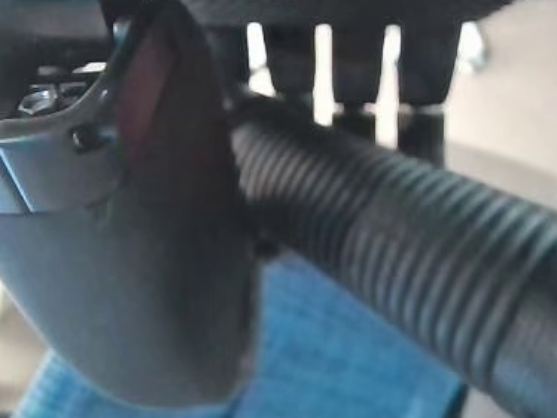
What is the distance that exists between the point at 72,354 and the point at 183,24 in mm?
61

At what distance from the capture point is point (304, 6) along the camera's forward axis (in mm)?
73

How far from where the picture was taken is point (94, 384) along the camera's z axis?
0.090m

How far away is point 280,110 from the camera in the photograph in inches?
4.03

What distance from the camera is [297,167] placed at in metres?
0.087

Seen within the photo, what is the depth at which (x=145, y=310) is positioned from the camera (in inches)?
3.05

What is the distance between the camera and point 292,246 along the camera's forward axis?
9.2cm

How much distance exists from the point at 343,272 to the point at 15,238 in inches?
2.06

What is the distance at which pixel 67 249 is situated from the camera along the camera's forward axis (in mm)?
67

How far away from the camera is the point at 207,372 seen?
3.65 inches

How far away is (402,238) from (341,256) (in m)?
0.013

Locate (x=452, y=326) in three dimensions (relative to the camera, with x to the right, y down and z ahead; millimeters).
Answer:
(26, 17, 67)

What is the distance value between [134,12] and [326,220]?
0.152 feet

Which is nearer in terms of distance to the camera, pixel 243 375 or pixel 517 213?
pixel 517 213

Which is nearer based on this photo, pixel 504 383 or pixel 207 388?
pixel 504 383

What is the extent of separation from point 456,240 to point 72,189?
5.6cm

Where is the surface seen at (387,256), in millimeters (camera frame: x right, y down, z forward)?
(18, 8, 74)

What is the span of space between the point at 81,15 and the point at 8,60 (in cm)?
1.5

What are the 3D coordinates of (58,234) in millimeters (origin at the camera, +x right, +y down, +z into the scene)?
(-31, 3, 65)

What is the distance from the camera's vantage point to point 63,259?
0.068m
